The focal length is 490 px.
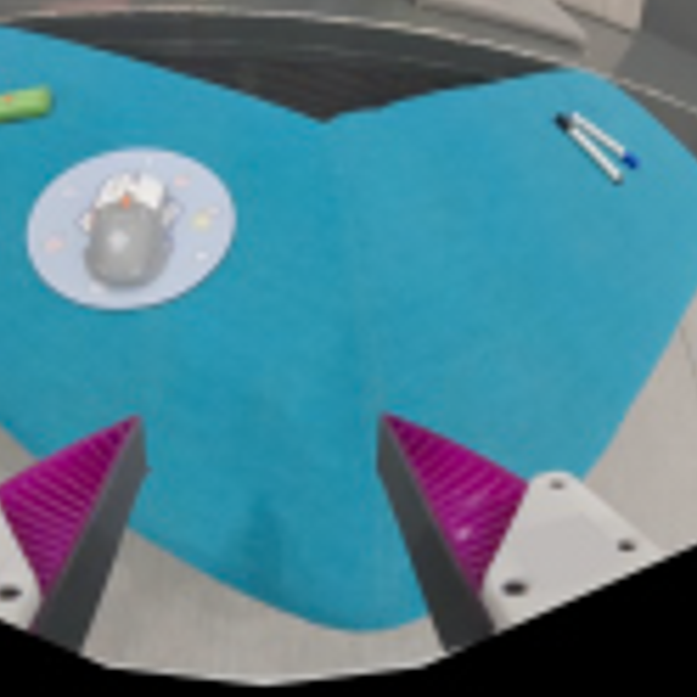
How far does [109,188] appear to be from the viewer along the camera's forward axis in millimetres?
415

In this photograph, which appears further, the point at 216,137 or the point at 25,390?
the point at 216,137

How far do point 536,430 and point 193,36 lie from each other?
2.648 ft

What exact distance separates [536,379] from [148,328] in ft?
1.105

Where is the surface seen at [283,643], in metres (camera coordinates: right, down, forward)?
(-0.073, 0.464, 0.649)

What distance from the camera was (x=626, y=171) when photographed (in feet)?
2.143

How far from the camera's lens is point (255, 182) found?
1.556 feet

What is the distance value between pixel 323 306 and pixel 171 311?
0.127m

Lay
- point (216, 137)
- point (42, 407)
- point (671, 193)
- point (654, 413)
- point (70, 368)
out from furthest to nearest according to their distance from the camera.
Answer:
1. point (654, 413)
2. point (671, 193)
3. point (216, 137)
4. point (70, 368)
5. point (42, 407)

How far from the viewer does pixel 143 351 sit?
358 mm

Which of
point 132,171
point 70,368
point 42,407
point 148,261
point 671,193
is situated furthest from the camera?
point 671,193

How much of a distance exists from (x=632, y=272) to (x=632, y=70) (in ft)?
2.652

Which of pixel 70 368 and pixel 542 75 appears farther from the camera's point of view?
pixel 542 75

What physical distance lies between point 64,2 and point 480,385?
0.930m

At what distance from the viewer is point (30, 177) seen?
41.1 cm

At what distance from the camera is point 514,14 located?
0.850 meters

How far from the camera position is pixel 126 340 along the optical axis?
36.0 cm

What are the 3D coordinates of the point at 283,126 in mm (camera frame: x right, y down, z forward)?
(-72, -259, 533)

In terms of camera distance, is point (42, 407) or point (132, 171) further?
point (132, 171)

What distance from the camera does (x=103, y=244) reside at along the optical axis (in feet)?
1.152

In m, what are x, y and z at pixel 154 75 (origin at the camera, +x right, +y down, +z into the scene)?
(-0.252, -0.356, 0.542)

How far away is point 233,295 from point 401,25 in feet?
2.230

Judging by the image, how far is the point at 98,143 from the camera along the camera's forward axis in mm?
456
